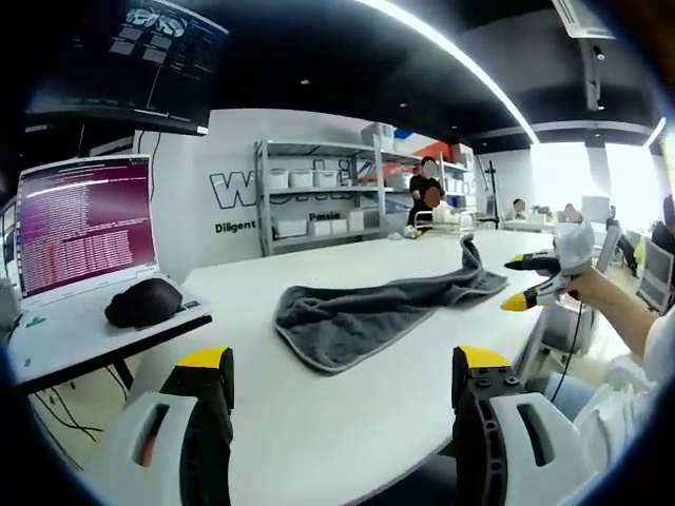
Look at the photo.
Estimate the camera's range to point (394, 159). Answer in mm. 3431 mm
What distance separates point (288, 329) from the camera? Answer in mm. 381 mm
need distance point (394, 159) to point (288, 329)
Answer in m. 3.624 m
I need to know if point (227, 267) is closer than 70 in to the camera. Yes
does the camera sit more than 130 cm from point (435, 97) Yes
